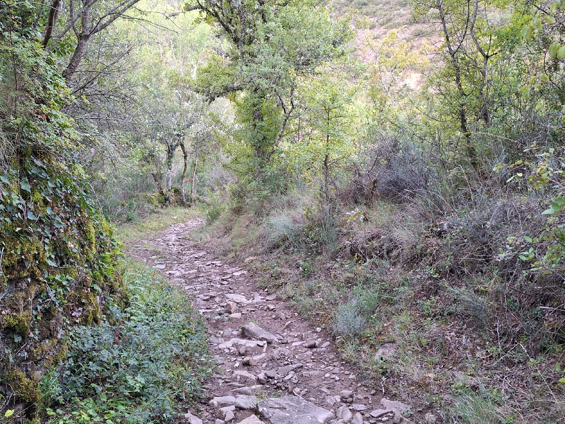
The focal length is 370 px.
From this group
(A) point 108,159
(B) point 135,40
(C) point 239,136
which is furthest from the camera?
(C) point 239,136

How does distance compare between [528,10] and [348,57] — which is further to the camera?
[348,57]

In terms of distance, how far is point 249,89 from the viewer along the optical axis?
11815mm

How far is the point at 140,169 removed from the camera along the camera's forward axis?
6.27 metres

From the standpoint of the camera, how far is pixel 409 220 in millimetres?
6316

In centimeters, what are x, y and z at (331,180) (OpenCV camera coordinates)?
(113, -73, 872)

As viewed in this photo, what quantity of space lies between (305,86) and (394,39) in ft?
63.2

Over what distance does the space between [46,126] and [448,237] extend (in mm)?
5172

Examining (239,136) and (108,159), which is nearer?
(108,159)

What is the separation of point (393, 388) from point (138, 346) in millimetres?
2765

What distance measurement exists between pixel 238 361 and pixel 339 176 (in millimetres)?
5354

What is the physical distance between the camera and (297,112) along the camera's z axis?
1097 centimetres

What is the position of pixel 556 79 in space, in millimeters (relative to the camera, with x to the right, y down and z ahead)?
(3796, -1847, 5343)

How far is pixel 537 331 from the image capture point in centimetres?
370

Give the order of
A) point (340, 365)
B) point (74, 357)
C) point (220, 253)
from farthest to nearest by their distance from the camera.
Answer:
1. point (220, 253)
2. point (340, 365)
3. point (74, 357)

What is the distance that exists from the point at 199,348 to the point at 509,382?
342cm

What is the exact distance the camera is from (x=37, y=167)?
12.5 feet

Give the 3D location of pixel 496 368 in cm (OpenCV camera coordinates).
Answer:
(206, 152, 369)

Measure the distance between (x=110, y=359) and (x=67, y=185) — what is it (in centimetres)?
211

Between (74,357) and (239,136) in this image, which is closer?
(74,357)

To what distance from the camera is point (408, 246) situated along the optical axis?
5787 millimetres

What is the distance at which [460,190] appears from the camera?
235 inches

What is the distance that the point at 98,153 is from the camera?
567cm
